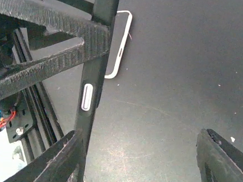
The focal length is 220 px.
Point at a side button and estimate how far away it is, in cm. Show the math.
Pixel: (87, 96)
Opposite edges: (85, 110), (89, 83)
Apparent span = sqrt((89 - 85)^2 + (110 - 83)^2) = 27 px
True span ≈ 1.6 cm
Distance = focal length * true span / apparent span = 220 * 1.6 / 27 = 13.0 cm
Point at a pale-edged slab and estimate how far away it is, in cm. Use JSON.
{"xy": [117, 47], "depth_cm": 43.6}
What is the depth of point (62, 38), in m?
0.198
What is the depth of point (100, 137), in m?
0.383
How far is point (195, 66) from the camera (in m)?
0.364
